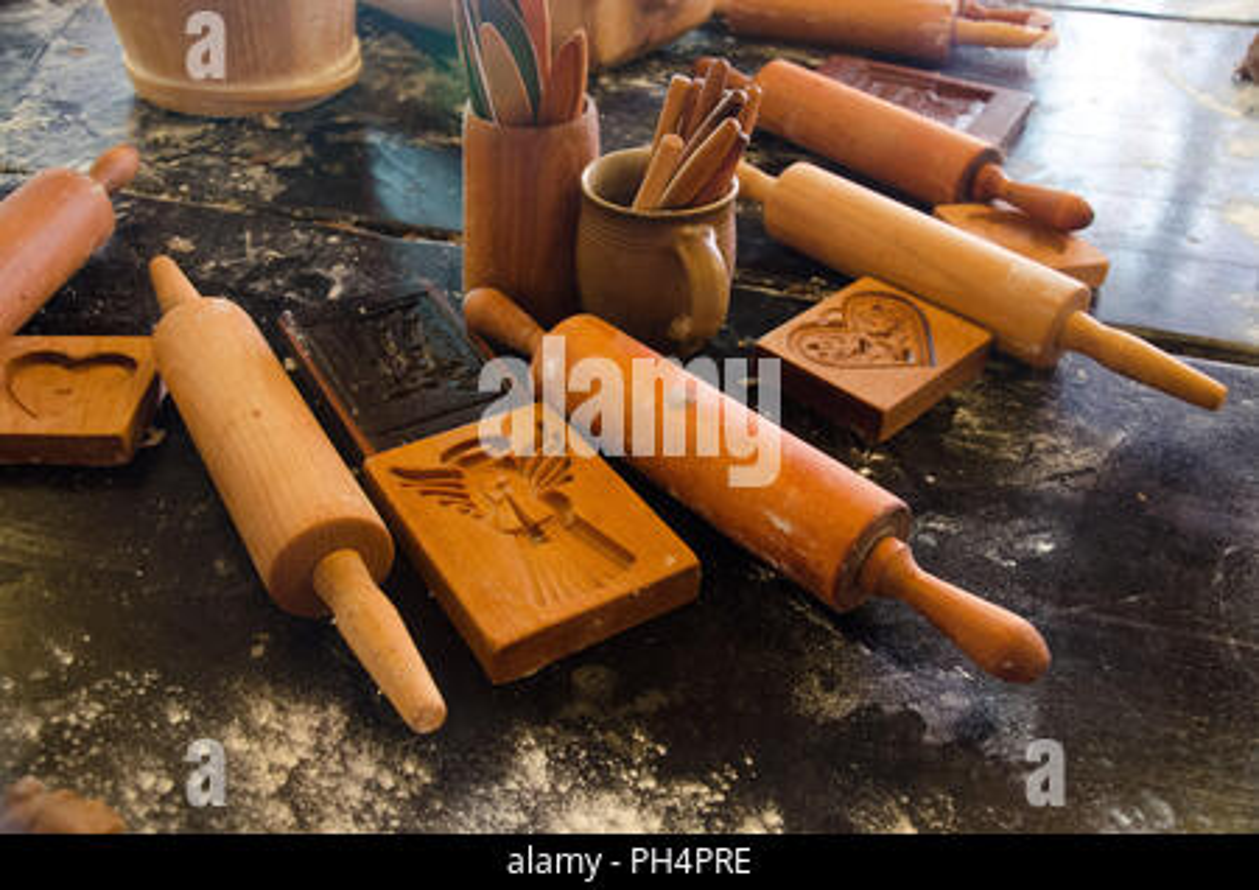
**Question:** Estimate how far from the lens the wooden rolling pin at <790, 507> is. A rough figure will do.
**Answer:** Approximately 81 centimeters

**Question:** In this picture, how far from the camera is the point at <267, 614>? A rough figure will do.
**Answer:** Approximately 82 centimeters

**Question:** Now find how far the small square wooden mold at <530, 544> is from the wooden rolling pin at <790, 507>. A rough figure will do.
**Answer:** Approximately 14 centimeters

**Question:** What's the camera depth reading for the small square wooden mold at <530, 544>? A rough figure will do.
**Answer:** Approximately 81 centimeters

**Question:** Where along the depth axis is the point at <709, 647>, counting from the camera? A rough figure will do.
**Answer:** Approximately 81 centimeters

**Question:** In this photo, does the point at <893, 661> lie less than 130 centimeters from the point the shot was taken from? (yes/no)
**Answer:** Yes

